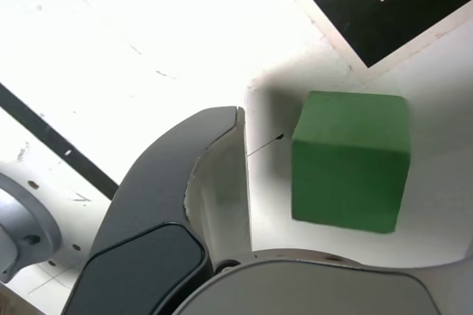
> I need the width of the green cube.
About 0.038 m.
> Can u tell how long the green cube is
About 0.054 m.
